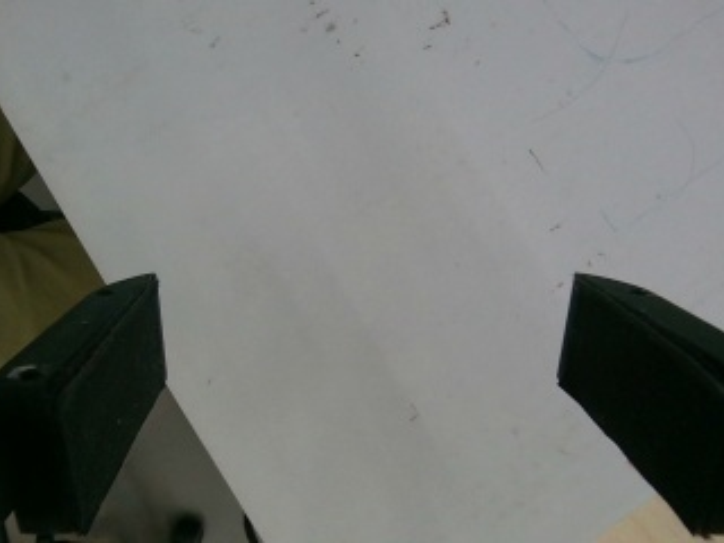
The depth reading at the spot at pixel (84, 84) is 26.6 cm.
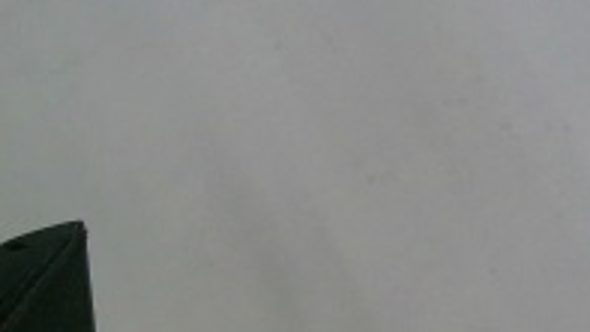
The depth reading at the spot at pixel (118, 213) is 25.6 cm.
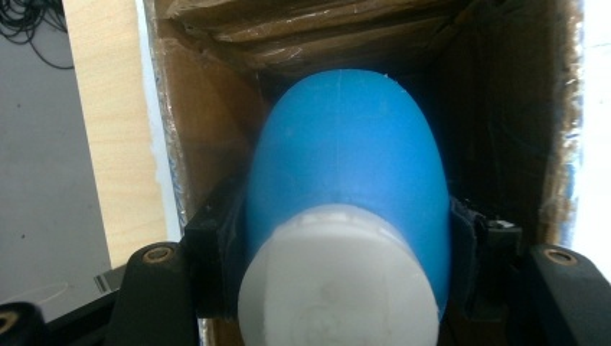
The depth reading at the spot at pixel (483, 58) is 10.6 cm.
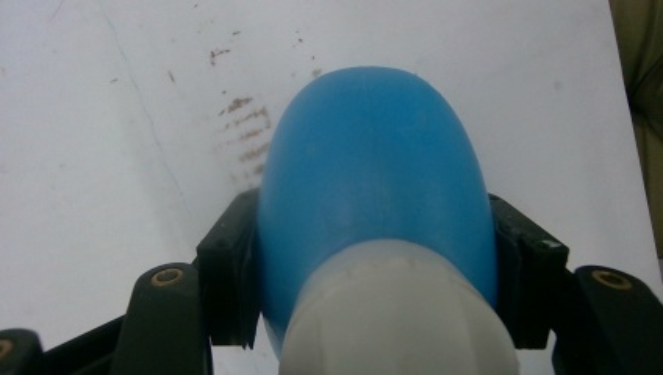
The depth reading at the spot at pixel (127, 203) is 24.0 cm.
